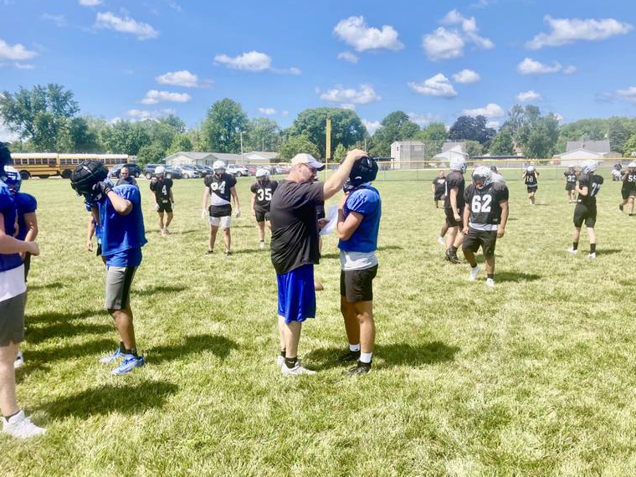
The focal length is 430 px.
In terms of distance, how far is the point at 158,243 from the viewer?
11755mm

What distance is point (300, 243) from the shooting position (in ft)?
13.0

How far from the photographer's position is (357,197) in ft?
12.9

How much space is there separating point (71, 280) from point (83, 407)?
502 centimetres

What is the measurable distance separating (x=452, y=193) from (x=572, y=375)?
5.63 metres

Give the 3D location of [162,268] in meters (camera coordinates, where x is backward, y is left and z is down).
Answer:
(-9.09, 3.31, 0.63)

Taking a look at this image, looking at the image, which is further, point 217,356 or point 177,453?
point 217,356

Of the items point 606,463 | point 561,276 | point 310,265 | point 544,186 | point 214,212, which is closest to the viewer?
point 606,463

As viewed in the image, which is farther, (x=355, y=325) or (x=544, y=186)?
(x=544, y=186)

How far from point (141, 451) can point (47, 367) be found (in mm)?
2116

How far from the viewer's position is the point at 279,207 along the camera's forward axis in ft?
12.9

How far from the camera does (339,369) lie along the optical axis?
14.9 ft

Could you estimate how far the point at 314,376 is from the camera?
4382mm

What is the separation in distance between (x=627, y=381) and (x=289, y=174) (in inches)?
154

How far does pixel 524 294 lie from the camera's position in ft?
23.6

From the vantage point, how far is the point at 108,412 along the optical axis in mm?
3738

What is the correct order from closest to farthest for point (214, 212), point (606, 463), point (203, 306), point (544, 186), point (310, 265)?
1. point (606, 463)
2. point (310, 265)
3. point (203, 306)
4. point (214, 212)
5. point (544, 186)

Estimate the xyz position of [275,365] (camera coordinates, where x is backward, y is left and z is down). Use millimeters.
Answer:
(-4638, 460, 1379)

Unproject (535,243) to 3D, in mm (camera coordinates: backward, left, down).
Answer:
(-11299, -5724, 144)

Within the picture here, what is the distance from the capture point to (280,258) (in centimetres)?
402

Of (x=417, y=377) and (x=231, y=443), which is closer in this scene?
(x=231, y=443)

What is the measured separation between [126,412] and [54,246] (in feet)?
30.9

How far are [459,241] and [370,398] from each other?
6212mm
